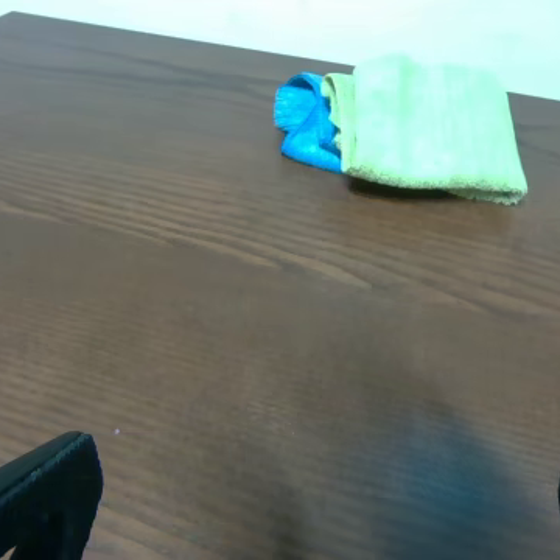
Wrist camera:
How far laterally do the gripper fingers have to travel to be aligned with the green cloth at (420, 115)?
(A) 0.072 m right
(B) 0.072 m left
A
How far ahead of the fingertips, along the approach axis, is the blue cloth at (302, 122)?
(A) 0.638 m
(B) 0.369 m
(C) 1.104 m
B
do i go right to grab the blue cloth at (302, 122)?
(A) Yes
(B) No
B
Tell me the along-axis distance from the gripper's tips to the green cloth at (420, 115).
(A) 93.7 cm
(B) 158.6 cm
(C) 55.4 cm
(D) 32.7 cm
D
